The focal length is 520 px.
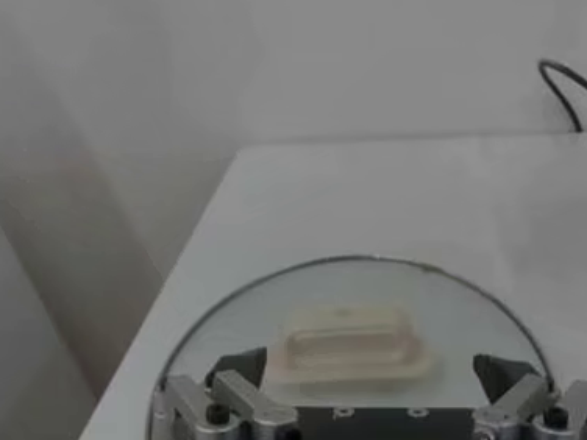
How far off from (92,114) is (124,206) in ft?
0.471

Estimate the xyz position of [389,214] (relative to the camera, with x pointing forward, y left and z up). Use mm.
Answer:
(536, -102, 5)

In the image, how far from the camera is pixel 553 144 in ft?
2.039

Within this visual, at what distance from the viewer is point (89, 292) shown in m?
0.903

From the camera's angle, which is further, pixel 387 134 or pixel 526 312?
pixel 387 134

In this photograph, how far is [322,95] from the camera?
66.6 cm

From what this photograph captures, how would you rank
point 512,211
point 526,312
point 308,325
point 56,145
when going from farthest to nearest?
point 56,145 → point 512,211 → point 526,312 → point 308,325

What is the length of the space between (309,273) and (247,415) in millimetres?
308

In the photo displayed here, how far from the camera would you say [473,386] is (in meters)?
0.342

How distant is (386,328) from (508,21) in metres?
0.441

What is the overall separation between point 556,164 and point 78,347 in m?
0.867

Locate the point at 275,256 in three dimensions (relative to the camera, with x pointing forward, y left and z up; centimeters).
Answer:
(49.9, 1.6, -3.6)

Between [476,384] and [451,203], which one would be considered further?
[451,203]

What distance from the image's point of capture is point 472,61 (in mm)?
617

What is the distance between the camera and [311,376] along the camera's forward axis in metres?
0.338

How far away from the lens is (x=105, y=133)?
730 mm

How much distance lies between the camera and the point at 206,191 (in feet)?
2.500

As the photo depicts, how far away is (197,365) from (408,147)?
0.401 metres

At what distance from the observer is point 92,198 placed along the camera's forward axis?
79.3cm

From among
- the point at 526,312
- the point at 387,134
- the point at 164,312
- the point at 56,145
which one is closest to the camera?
the point at 526,312

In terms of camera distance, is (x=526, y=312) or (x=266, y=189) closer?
(x=526, y=312)

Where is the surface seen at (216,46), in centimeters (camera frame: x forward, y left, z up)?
(64.9, 9.3, 21.3)

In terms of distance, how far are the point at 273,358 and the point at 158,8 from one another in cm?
47.0
